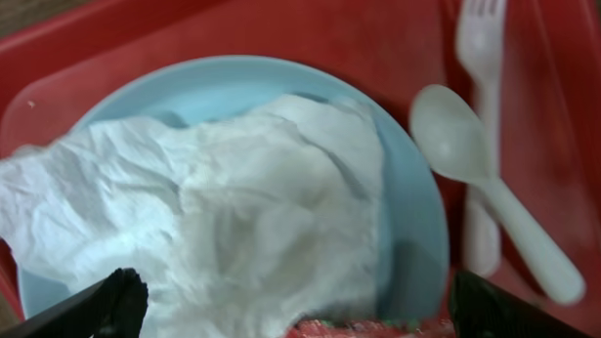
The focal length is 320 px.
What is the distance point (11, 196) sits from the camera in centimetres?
12.9

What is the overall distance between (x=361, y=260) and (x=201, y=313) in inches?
3.16

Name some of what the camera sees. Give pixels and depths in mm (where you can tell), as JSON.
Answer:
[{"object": "red wrapper", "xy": [364, 335]}, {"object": "pale blue plate", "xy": [413, 221], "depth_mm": 156}, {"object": "white spoon", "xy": [457, 138], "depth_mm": 150}, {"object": "crumpled white napkin", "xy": [229, 211], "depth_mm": 146}]

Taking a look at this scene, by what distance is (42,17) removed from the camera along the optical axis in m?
0.134

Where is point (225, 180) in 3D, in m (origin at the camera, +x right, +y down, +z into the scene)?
(-0.035, 0.005, 0.146)

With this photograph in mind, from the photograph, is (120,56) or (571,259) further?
(571,259)

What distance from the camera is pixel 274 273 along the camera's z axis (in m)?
0.151

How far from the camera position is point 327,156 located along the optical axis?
150 mm

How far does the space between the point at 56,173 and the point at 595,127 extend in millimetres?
265

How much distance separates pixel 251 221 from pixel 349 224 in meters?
0.047

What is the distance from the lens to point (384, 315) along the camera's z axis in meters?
0.166

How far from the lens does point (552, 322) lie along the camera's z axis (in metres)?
0.062

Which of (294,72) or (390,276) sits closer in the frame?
(294,72)

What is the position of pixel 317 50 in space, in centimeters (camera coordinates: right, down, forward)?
(0.8, -5.6, 15.0)

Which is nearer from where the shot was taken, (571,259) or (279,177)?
(279,177)

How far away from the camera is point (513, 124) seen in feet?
0.560

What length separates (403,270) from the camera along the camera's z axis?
0.534 ft

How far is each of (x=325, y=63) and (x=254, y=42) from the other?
35mm
